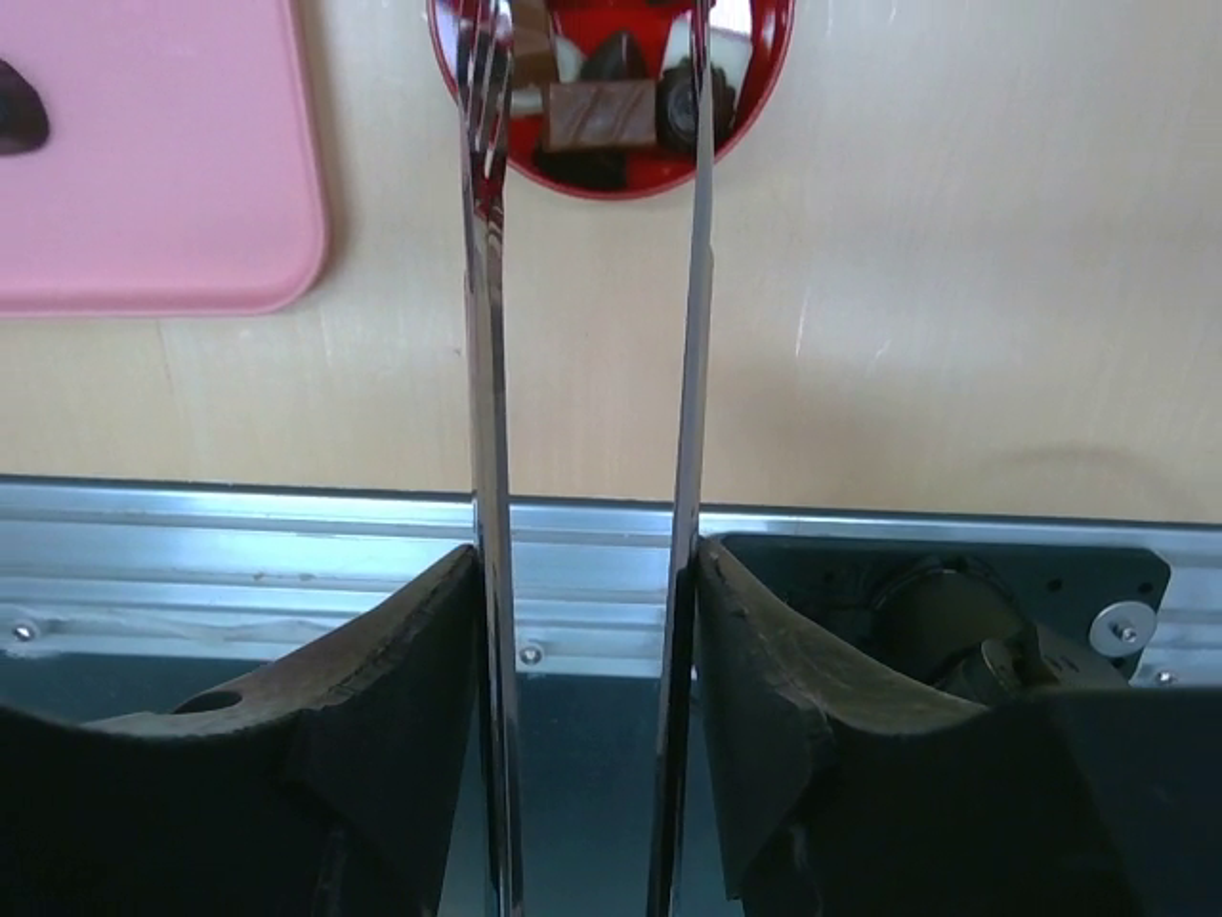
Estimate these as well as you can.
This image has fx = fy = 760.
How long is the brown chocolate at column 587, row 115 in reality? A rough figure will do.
3 centimeters
